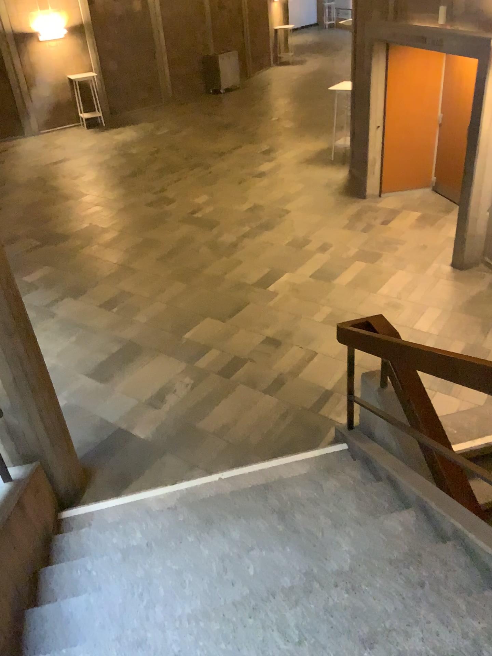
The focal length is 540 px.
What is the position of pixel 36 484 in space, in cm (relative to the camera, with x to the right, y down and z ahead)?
(-120, 94, 312)

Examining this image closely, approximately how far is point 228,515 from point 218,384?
171cm

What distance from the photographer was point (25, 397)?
3.12 metres

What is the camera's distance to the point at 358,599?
2143 millimetres

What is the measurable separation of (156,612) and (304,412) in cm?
217

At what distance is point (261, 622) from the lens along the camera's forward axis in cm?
212

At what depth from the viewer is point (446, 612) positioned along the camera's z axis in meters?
2.01

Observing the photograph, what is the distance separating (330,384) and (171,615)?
8.35 ft

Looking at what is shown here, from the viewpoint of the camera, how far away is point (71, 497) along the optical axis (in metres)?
3.52

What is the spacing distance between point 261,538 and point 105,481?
145 centimetres

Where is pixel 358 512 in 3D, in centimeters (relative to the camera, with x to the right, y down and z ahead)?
(59, 99, 280)

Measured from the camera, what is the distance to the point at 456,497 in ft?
9.39

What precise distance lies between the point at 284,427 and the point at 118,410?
4.54ft

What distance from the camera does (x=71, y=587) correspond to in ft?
8.55

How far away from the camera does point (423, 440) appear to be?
3064 millimetres

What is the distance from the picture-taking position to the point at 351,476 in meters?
3.22

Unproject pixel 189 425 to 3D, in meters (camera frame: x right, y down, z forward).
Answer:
(-0.43, 0.81, 4.24)

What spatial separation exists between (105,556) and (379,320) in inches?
79.8
